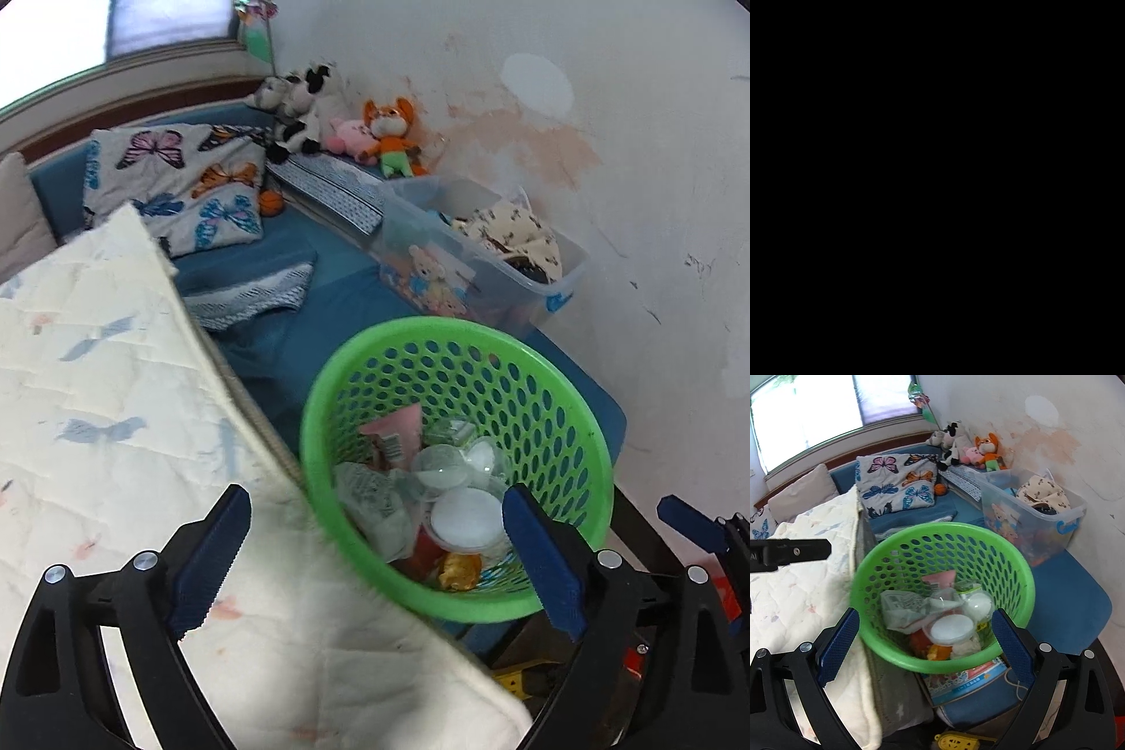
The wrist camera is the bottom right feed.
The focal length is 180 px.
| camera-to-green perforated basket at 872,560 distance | 29.0 centimetres. |
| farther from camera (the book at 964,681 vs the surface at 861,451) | The surface at 861,451. |
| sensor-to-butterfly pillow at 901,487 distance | 108.1 centimetres. |
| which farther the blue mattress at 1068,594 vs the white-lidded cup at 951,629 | The blue mattress. |
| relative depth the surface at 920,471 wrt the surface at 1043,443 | 56.3 centimetres. |
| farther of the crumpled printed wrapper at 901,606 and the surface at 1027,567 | The crumpled printed wrapper at 901,606. |
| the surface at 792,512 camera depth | 94.1 centimetres. |
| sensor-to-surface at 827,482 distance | 97.9 centimetres. |
